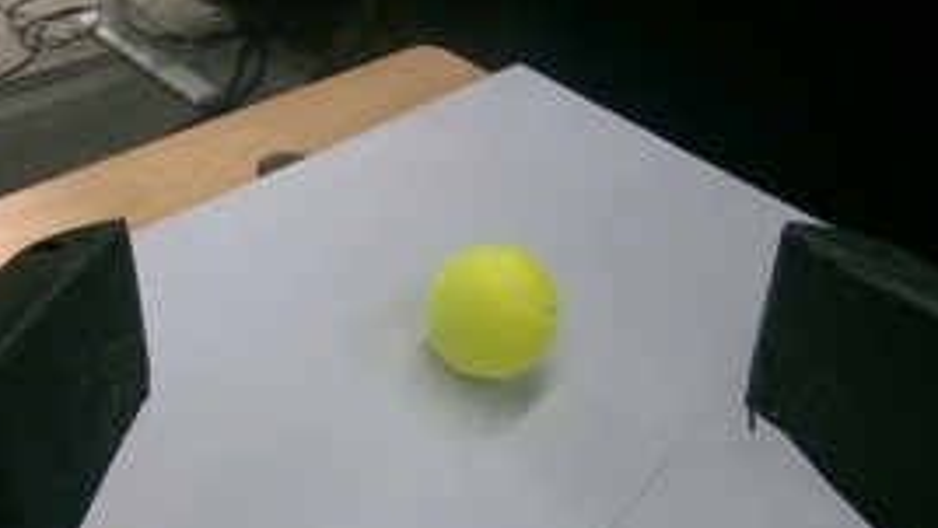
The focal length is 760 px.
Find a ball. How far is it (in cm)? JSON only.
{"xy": [495, 312], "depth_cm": 35.3}
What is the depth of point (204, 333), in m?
0.389
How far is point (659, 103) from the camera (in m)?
1.231
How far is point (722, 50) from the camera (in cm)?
111.2
